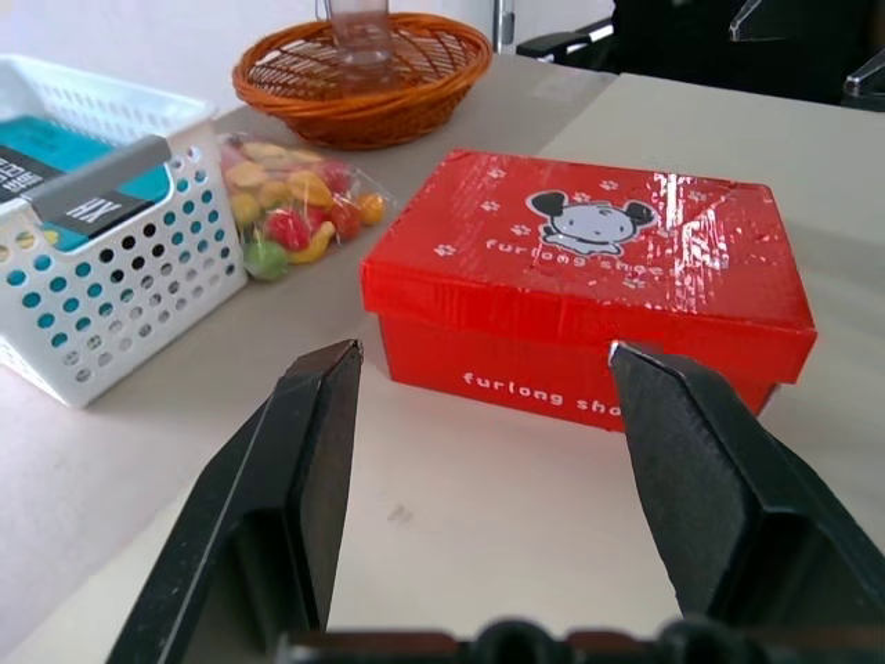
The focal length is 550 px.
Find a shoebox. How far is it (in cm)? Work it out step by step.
Position in the image: (593, 277)
Endpoints: (363, 270), (812, 320)
Span in the image = √((812 - 363)² + (320 - 270)²) = 452 px
True span ≈ 20.0 cm
Depth = focal length · true span / span in the image = 550 · 20.0 / 452 = 24.3 cm
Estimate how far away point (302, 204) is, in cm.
40.9
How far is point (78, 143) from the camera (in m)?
0.39
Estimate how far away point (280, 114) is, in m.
0.49
